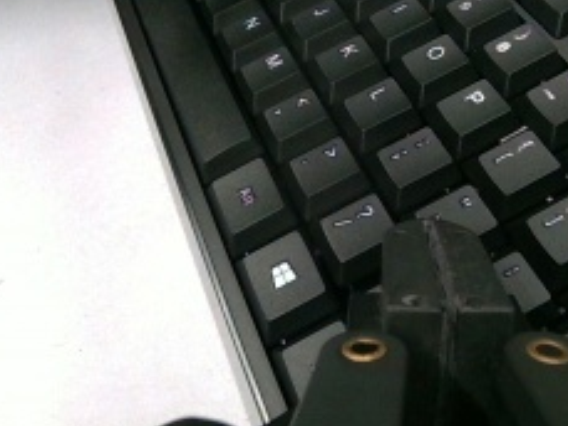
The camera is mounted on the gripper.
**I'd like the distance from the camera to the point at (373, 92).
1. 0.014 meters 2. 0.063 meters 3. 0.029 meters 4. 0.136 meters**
4. 0.136 meters

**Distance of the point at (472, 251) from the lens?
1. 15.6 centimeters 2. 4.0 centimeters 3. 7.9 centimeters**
3. 7.9 centimeters

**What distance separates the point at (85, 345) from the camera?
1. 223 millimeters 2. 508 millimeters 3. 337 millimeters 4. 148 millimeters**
4. 148 millimeters

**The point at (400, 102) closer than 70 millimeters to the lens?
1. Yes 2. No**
2. No

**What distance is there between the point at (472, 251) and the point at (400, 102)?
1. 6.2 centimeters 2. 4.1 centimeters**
1. 6.2 centimeters

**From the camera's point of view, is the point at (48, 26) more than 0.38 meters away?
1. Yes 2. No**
2. No

